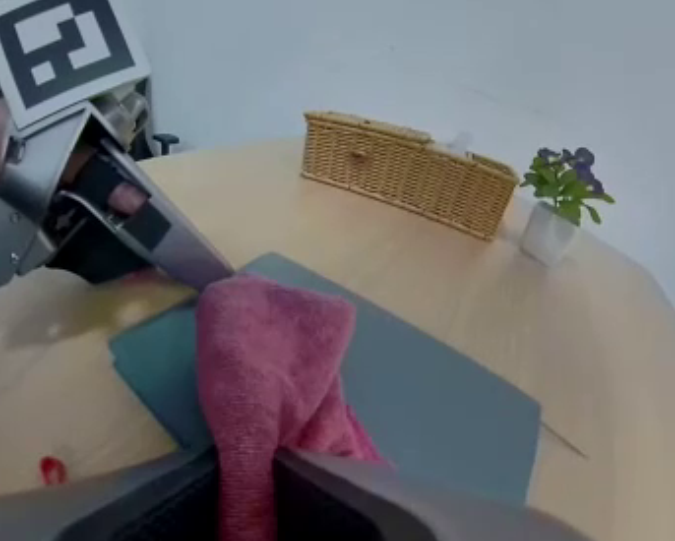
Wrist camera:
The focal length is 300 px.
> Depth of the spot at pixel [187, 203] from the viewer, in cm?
32.1 centimetres
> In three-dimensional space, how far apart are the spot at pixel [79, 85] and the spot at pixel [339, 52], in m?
1.042 metres
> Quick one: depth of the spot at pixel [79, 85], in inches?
3.2 inches
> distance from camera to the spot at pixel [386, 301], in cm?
24.5 centimetres
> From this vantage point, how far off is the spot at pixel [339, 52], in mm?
892 millimetres
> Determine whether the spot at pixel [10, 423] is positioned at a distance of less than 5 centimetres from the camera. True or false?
False
